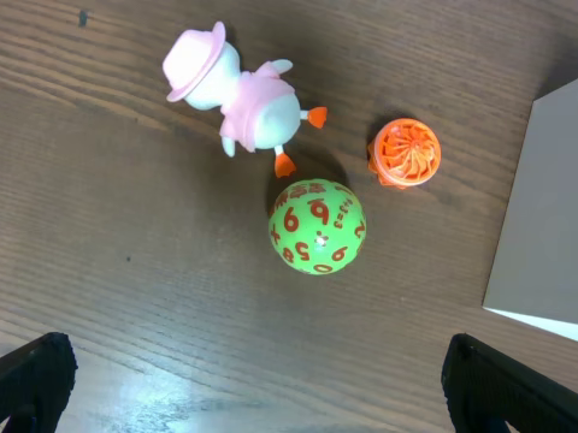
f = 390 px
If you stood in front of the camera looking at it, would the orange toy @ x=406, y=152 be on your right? no
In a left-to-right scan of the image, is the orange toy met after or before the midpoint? after
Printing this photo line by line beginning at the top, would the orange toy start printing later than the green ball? no
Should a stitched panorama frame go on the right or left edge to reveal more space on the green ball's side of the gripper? right
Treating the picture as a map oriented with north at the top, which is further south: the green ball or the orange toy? the green ball
